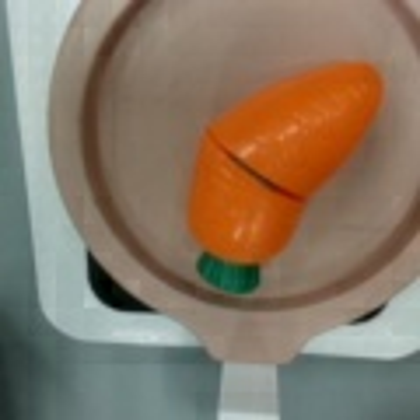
Does a 7 cm opening suffice to grasp the orange toy carrot across its width? Return a boolean. Answer: True
Q: distance between the shallow pink pan at (131, 96) and the orange toy carrot at (281, 162) in centimetres? Use a full sentence. Answer: The actual distance between the shallow pink pan and the orange toy carrot is close to 6 cm.
Looking at this photo, what's the depth of the shallow pink pan in centimetres? Use a full sentence. Answer: Relative to the camera, the shallow pink pan sits at a depth of 17 cm.
How big is the orange toy carrot along its longest side in centimetres? Use a full sentence. Answer: The maximum extent of the orange toy carrot is roughly 6 cm.
